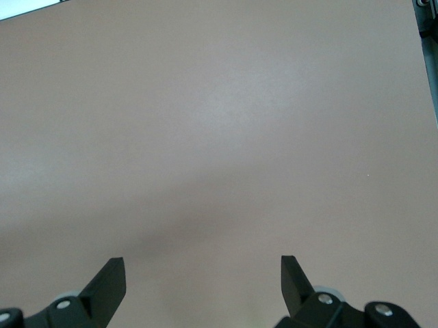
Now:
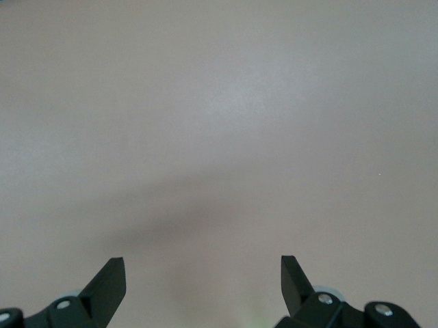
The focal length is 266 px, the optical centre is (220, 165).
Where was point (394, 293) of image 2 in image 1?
[392, 295]
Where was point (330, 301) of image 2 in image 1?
on the gripper
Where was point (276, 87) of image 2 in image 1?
[256, 94]
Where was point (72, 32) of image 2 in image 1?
[49, 53]
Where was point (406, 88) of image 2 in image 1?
[387, 86]
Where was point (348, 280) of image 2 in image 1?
[344, 284]
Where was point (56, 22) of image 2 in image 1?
[32, 44]
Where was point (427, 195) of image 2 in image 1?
[417, 192]
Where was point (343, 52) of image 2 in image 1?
[321, 55]
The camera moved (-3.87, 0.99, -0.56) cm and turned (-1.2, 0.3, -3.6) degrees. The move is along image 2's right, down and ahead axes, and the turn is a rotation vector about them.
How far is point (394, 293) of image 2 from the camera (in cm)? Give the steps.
Same point in image 1: (392, 295)
Lens distortion: small
With the camera's turn undone = (392, 295) rotated by (1.2, -0.3, 3.6) degrees = (380, 298)
Disparity in x = 380 − 394 = -14 px
Pixels from centre = 380 − 220 = 160 px
Depth = (focal length × move right − pixels from centre × move ahead) / disparity = (266 × (-3.87) − 160 × (-0.56)) / (-14) = (-1029.42 − (-89.6)) / (-14) = -939.82 / (-14) = 67.1 cm
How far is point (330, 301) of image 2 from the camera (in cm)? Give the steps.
Same point in image 1: it moves with the camera, so can't triangulate
Estimated depth ≈ 10.2 cm
